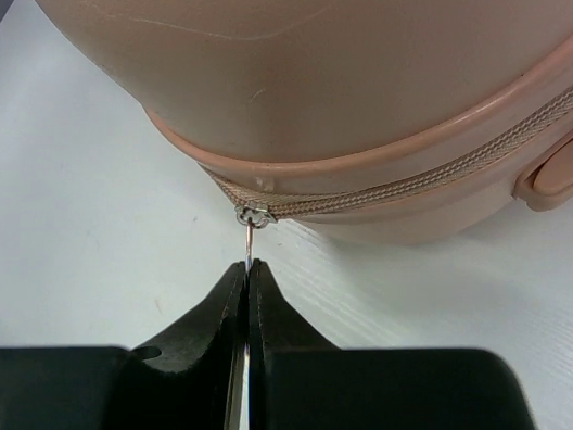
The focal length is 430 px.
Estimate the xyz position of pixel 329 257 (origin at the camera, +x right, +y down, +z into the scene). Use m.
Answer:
(0.024, 0.024, 0.245)

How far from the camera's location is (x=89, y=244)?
13.00 inches

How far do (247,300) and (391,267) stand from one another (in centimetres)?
13.5

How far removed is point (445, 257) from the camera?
0.220 meters

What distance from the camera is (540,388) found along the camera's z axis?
0.619 feet

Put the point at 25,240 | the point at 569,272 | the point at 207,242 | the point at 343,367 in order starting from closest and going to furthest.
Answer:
the point at 343,367
the point at 569,272
the point at 207,242
the point at 25,240

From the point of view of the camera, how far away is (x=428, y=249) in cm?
22.4

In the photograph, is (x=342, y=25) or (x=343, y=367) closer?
(x=343, y=367)

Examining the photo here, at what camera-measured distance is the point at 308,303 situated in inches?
9.56

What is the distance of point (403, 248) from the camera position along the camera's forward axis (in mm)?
229

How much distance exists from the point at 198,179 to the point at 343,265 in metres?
0.124

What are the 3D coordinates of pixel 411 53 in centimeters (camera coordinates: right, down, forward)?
(2.4, -3.0, 8.2)

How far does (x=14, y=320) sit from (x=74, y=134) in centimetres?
16.9

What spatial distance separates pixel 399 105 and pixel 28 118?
43.7 centimetres

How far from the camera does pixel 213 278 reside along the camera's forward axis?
274mm

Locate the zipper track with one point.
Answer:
(404,187)

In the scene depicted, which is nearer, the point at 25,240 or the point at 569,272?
the point at 569,272

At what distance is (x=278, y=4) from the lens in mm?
71
